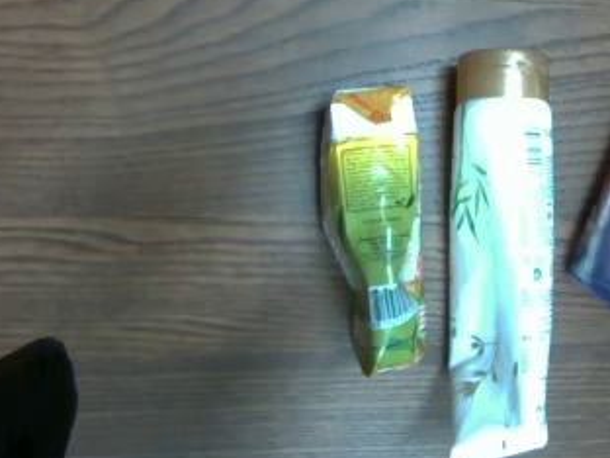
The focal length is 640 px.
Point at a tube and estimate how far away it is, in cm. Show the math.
Location: (503, 139)
Edge pixels: (502, 49), (502, 457)
Size in the image = 457 - 49 = 408 px
Physical size ≈ 19.6 cm
Distance from the camera = focal length · physical size / size in the image = 640 · 19.6 / 408 = 30.7 cm
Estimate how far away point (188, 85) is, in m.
0.33
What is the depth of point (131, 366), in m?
0.32
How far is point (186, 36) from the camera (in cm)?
33.4
